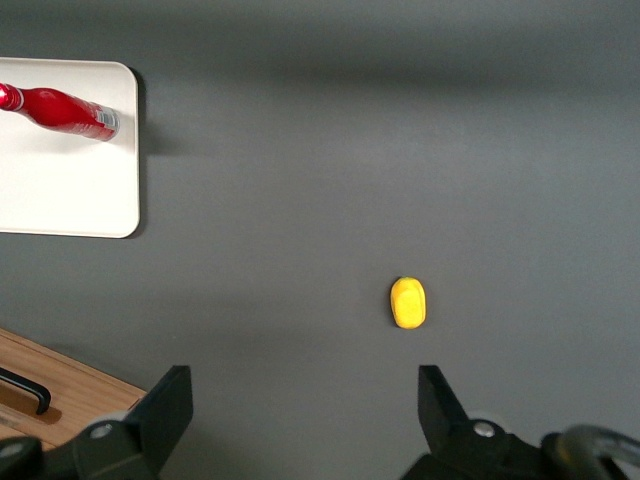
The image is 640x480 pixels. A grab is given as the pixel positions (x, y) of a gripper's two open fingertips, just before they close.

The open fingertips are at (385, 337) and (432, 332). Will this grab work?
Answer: No

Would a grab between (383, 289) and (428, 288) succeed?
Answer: Yes

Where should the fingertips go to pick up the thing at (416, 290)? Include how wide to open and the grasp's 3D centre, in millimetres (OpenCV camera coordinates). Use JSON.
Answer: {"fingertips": [[383, 300], [428, 299]], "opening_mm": 70, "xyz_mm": [126, 93, 599]}

